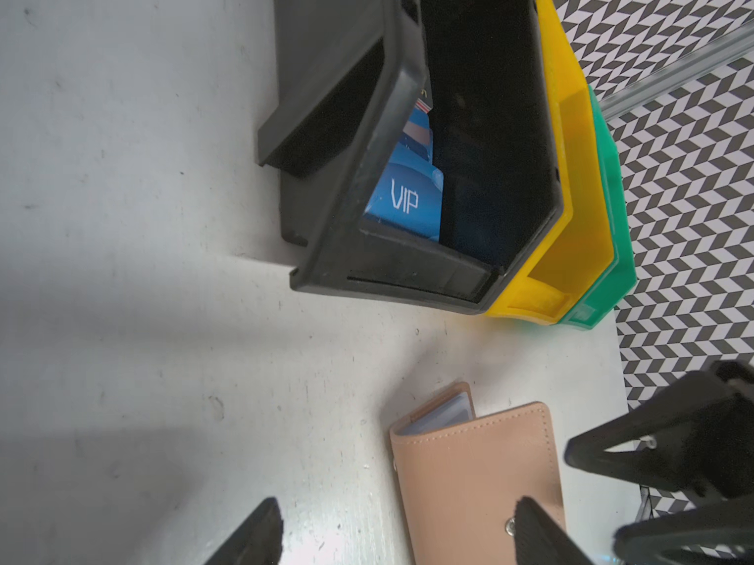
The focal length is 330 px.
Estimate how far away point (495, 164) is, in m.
0.186
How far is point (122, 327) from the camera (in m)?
0.097
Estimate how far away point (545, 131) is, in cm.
17.0
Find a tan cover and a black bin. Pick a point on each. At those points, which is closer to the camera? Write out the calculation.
Tan cover: pixel (470, 466), depth: about 15.5 cm
Black bin: pixel (354, 67), depth: about 9.2 cm
Depths: 9.2 < 15.5
Answer: black bin
